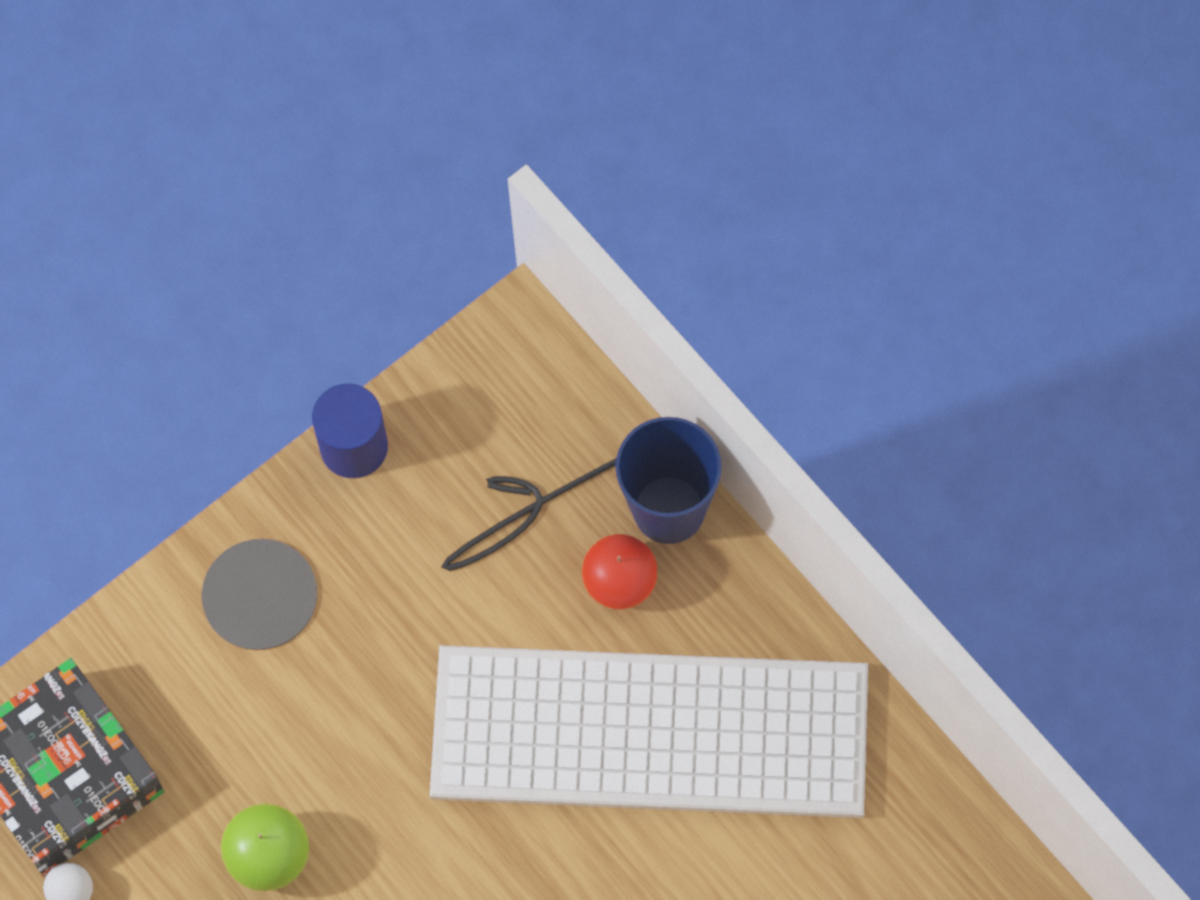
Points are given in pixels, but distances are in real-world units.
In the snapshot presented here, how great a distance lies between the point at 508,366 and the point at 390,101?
1077 mm

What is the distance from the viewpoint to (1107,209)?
437.3 cm

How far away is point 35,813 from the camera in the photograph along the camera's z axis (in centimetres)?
324.0

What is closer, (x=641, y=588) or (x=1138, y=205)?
(x=641, y=588)

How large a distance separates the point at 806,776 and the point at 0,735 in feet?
2.178

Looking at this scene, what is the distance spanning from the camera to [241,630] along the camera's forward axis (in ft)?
10.953

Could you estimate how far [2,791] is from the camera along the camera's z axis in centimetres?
324.7

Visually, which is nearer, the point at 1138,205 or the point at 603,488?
the point at 603,488

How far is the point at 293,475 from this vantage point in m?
3.388

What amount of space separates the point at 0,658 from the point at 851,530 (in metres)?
1.344

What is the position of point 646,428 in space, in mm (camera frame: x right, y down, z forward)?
(38, -18, 3283)

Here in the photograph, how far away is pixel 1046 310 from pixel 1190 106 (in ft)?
0.968

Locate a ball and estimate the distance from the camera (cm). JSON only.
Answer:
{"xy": [68, 883], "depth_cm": 323.3}

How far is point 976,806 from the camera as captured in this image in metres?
3.279

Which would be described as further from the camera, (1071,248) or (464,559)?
(1071,248)

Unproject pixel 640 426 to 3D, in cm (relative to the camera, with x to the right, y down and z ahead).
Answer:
(3.3, -1.9, 327.7)

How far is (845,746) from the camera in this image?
10.764ft

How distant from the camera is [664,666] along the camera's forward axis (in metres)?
3.307
